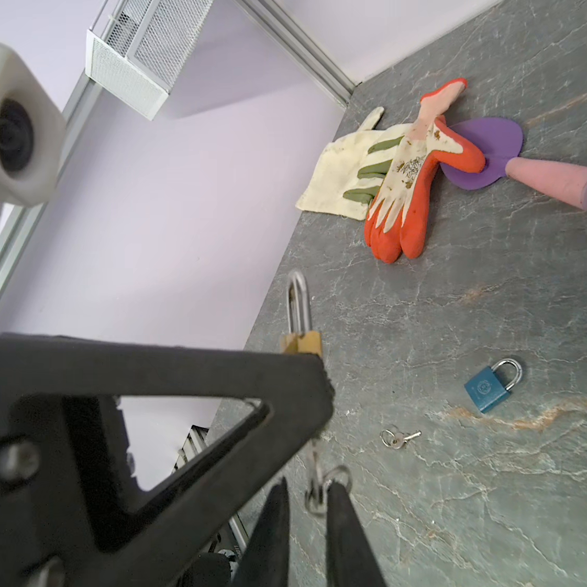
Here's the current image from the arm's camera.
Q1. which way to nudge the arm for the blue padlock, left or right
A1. Right

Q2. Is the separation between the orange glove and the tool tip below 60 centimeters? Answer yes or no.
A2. Yes

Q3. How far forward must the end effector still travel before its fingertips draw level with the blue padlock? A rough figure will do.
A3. 15 centimeters

